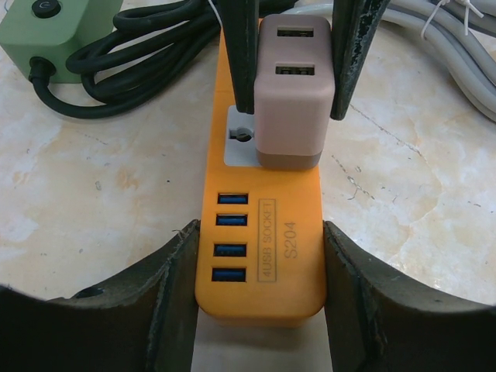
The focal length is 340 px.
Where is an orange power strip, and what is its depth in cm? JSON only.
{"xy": [260, 282], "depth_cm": 12.1}
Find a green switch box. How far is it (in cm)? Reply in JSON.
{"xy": [47, 27], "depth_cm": 18.9}
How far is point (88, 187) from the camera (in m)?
0.174
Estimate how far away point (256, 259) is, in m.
0.125
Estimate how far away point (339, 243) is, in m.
0.117
